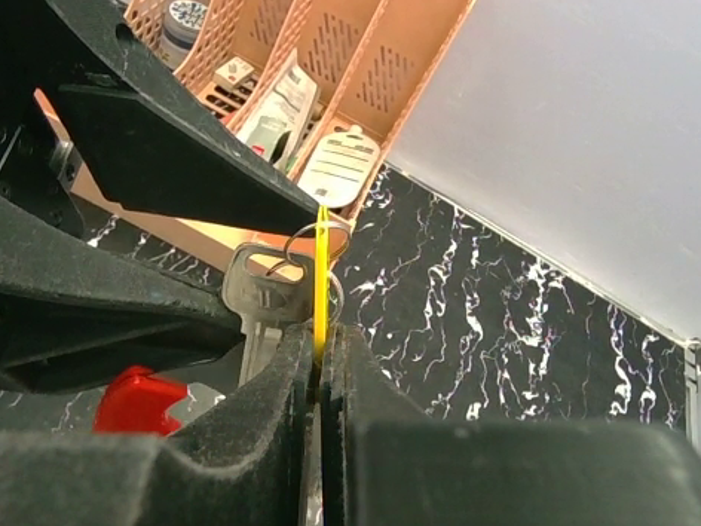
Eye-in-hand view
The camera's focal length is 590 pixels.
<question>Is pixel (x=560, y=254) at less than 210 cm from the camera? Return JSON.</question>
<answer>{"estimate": true}</answer>
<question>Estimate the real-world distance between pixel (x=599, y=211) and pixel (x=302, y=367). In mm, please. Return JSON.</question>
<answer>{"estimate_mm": 753}</answer>
